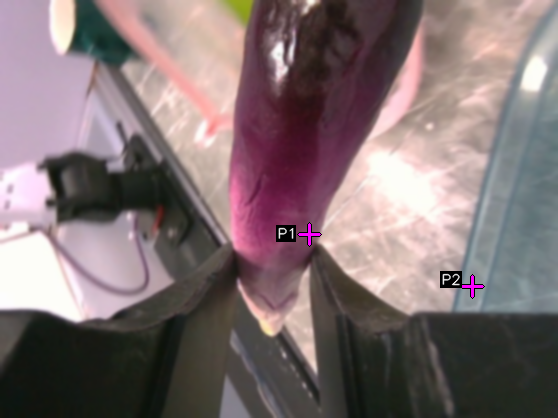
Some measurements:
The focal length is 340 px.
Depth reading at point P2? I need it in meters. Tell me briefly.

The camera sees point P2 at a depth of 0.253 metres.

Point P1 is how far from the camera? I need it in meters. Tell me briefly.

In this image, the depth of point P1 is roughly 0.121 metres.

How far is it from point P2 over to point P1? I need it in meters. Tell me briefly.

Point P2 and point P1 sit about 0.192 metres from each other.

